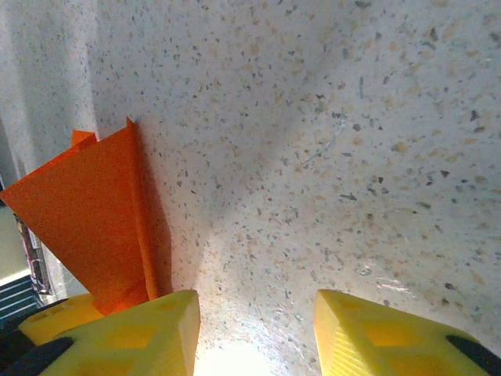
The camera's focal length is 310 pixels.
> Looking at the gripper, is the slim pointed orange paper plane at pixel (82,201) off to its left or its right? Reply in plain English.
I'd say left.
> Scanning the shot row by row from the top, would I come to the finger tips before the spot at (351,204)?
No.
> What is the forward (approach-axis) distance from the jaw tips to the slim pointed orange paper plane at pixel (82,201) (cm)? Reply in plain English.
Approximately 10.0 cm.
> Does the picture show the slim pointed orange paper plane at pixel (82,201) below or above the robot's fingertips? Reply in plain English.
In the picture, the slim pointed orange paper plane at pixel (82,201) is above the robot's fingertips.
